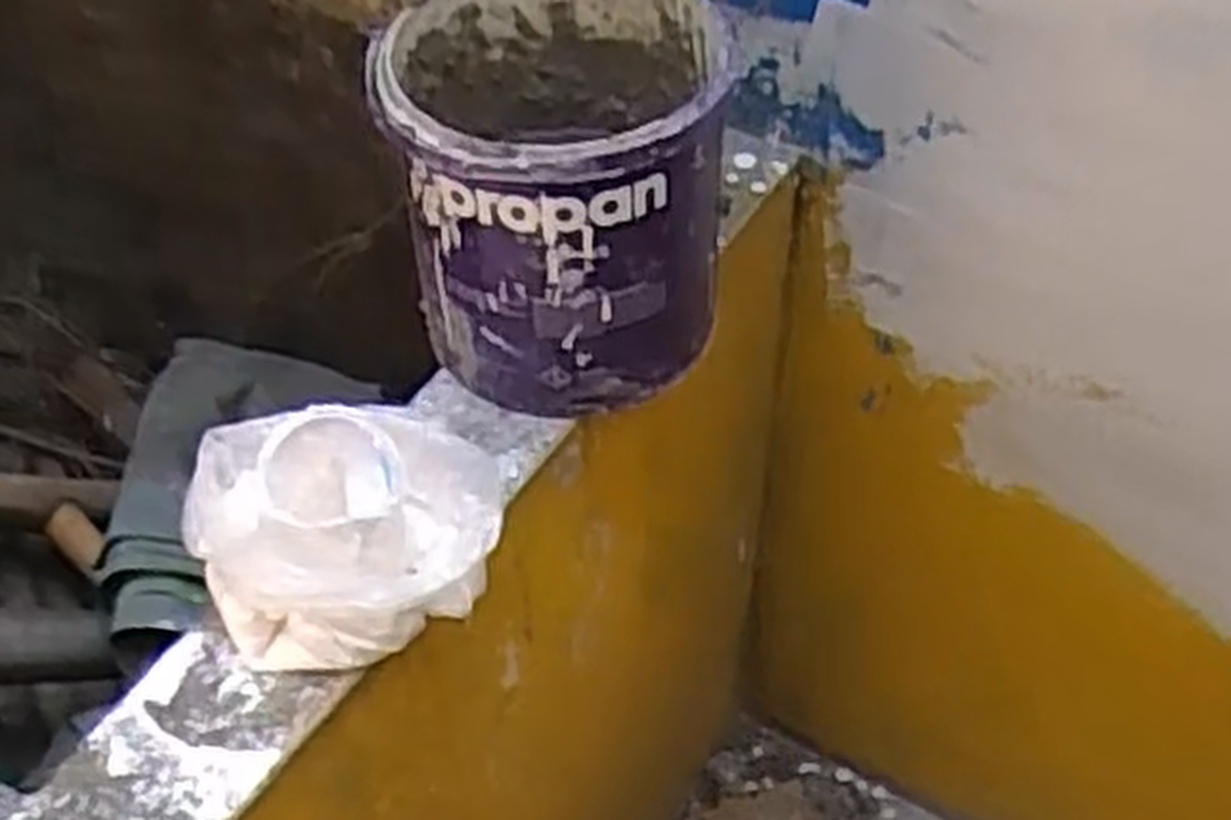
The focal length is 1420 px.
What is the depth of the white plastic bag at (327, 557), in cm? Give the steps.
Edge pixels: (184, 535), (501, 535)
True span ~ 16.1 cm
Span in pixels = 501 - 184 = 317 px
Depth = focal length * true span / span in pixels = 1420 * 16.1 / 317 = 72.1 cm
